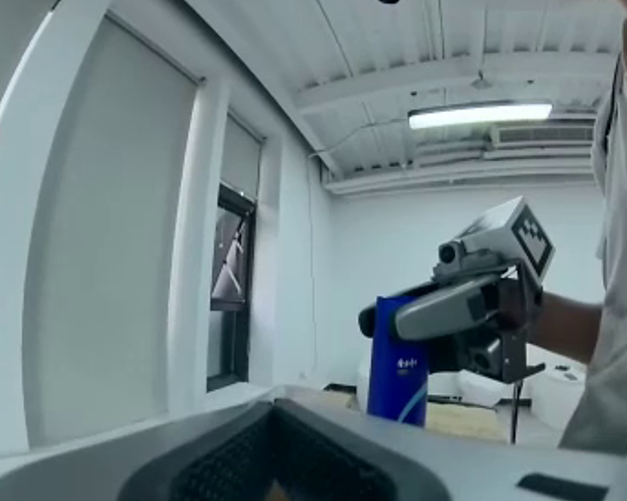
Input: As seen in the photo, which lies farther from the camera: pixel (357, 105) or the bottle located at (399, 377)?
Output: pixel (357, 105)
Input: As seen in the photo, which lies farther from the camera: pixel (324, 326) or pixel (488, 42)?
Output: pixel (324, 326)
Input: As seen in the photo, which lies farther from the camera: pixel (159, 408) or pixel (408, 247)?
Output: pixel (408, 247)
